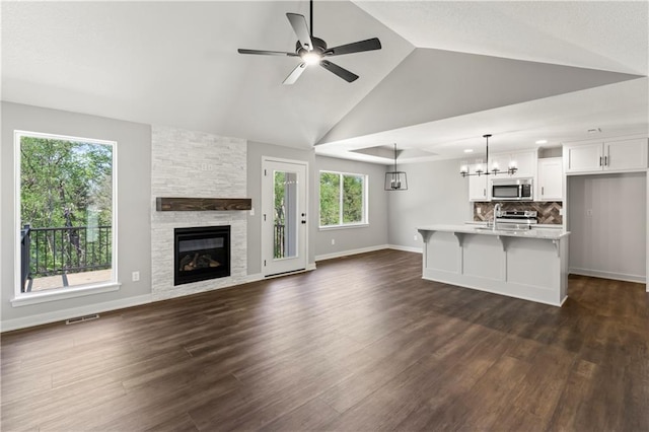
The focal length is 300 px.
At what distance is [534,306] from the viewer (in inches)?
161

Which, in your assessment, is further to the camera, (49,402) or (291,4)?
(291,4)

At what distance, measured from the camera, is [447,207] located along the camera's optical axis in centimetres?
804

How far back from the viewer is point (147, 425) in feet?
6.30

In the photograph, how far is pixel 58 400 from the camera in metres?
2.17

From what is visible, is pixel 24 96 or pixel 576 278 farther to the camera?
pixel 576 278

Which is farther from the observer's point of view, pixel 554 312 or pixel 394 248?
pixel 394 248

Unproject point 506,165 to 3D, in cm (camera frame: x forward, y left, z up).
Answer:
(661, -399, 110)

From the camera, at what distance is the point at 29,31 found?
2.66m

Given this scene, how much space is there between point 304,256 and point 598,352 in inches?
181

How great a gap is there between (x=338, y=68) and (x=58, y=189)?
12.4 feet

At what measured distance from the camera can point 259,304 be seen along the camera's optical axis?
4203 millimetres

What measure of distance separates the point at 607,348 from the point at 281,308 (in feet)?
11.5

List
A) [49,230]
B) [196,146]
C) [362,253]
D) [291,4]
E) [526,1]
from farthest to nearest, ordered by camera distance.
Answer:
[362,253]
[196,146]
[49,230]
[291,4]
[526,1]

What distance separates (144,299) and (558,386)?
4.78 metres

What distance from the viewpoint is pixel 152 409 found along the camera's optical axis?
2.07 metres

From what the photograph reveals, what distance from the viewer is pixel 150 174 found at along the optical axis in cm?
434

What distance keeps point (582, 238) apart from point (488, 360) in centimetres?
497

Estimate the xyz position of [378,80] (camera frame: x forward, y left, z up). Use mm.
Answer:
(4570, -822, 2052)

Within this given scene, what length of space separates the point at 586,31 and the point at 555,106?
5.55ft

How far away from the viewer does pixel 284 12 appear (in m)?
3.20

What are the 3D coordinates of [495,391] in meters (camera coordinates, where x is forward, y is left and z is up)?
(2.25, -1.28, -1.31)

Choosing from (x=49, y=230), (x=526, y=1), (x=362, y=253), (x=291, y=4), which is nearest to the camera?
(x=526, y=1)
